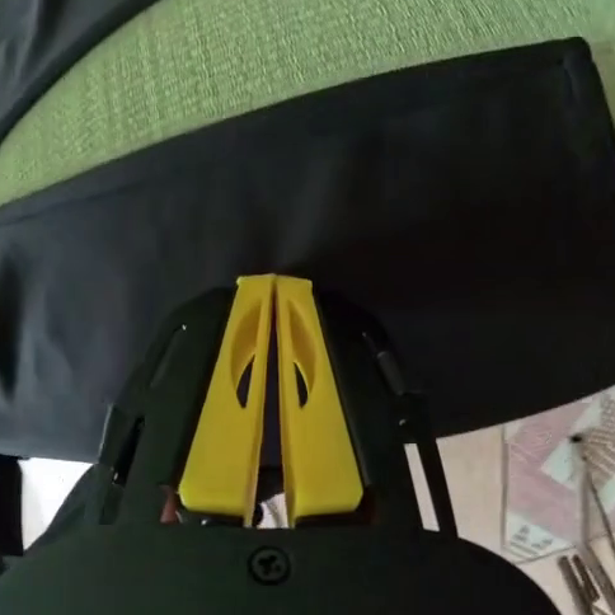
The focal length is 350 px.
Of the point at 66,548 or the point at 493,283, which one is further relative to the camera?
the point at 493,283

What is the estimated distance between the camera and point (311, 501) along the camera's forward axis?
0.063 meters

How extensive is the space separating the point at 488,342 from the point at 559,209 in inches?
3.40

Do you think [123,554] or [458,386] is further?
[458,386]

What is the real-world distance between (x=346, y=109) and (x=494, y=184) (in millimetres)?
93

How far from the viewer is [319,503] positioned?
0.063 m

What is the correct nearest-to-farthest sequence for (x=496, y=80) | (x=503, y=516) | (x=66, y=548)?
(x=66, y=548) < (x=496, y=80) < (x=503, y=516)

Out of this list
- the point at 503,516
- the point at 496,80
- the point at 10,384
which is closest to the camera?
the point at 496,80

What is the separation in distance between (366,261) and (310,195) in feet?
0.156

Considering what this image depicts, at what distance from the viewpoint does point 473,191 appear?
0.180 m

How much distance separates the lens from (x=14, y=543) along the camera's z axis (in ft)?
1.401

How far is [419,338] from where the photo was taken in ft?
0.626

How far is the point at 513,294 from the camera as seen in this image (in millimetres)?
181

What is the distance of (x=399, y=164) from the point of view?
18.5 cm

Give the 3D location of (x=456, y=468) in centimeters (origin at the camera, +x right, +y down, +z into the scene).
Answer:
(38.8, 41.2, 83.3)

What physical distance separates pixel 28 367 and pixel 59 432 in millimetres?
62

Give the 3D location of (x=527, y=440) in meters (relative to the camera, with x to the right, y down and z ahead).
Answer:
(0.566, 0.339, 0.789)

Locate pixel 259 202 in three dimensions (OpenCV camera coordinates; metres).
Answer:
(-0.026, -0.057, 0.189)

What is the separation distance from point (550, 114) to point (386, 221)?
0.121m

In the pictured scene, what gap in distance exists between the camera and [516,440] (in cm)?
79.3

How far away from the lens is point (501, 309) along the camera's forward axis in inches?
7.18

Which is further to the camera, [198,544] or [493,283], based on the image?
[493,283]

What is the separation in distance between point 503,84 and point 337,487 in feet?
0.722
